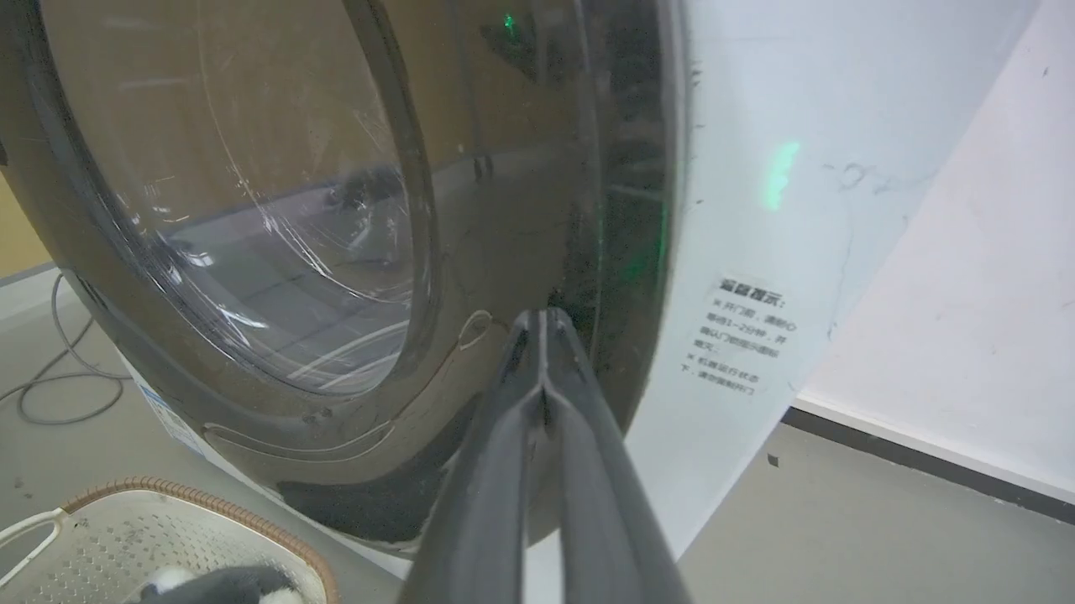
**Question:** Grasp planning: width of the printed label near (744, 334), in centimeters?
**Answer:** 3.4 centimeters.

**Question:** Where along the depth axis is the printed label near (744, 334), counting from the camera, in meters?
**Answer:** 0.166 meters.

